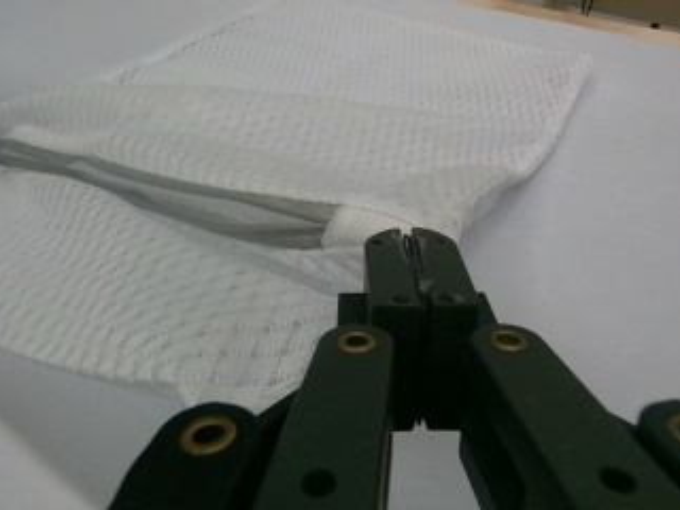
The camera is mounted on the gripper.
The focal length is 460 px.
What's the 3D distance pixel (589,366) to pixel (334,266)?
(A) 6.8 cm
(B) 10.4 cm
B
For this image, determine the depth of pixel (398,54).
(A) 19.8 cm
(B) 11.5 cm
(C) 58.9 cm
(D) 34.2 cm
D
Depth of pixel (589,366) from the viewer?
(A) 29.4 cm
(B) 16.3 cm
B
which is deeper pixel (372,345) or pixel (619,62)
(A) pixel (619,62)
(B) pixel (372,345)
A
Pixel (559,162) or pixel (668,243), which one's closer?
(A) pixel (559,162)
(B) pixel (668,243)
B
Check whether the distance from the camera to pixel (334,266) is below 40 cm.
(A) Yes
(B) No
A
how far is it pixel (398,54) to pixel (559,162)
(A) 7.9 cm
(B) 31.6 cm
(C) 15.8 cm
C
